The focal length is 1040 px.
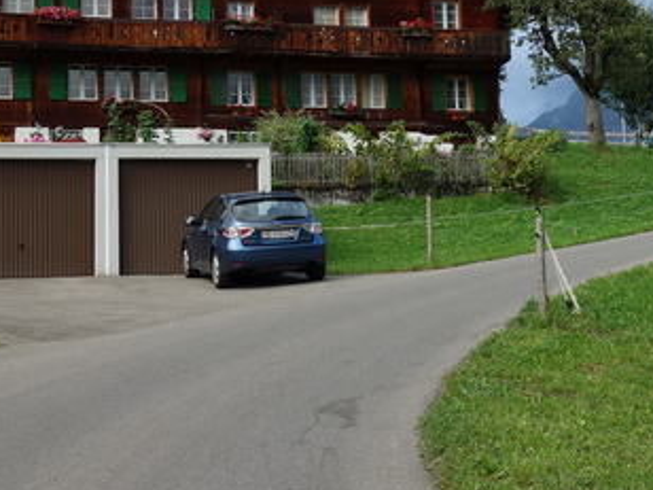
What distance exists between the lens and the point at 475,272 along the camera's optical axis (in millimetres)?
18364

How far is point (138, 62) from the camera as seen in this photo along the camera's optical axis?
124 feet

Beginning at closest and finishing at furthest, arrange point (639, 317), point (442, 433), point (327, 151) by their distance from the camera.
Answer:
point (442, 433)
point (639, 317)
point (327, 151)

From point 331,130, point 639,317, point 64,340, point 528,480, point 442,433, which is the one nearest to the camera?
point 528,480

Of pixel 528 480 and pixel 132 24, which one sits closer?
pixel 528 480

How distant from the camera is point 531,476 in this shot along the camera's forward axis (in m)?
6.22

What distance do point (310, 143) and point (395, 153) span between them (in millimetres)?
3315

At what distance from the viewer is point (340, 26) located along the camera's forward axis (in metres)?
38.2

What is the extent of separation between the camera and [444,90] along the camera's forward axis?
40123mm

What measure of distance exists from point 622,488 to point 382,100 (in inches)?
1349

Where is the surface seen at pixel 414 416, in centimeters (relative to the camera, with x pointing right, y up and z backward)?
(69, -131, -818)

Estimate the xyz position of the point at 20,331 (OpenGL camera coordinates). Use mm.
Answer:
(-4185, -1150, -15053)

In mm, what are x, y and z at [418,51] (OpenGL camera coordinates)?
(3441, 7212, -38174)

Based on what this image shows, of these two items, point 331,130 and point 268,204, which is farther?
point 331,130

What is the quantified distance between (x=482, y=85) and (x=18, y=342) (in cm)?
2959

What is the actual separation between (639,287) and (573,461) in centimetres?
743

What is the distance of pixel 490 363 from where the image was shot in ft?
31.8

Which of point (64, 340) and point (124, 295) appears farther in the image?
point (124, 295)

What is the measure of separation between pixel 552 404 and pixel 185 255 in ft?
47.3

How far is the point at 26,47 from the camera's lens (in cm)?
3655

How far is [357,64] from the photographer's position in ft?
128

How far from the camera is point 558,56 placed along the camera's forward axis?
129 feet

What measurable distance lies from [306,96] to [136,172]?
652 inches
